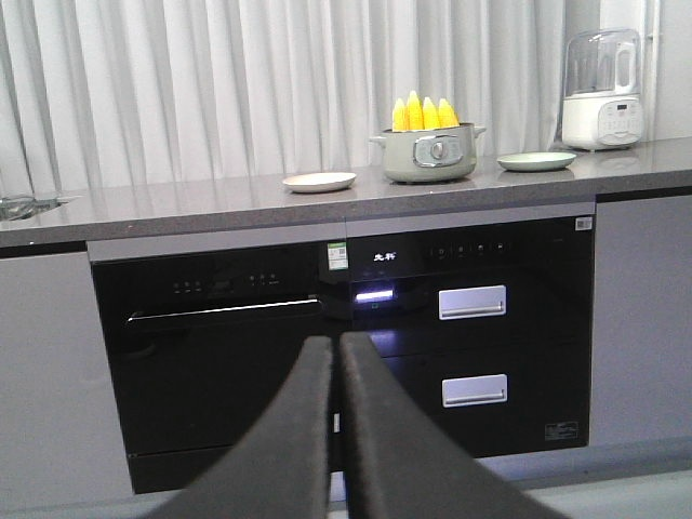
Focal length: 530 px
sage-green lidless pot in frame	yes
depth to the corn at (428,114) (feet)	4.8
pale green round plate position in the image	(537,161)
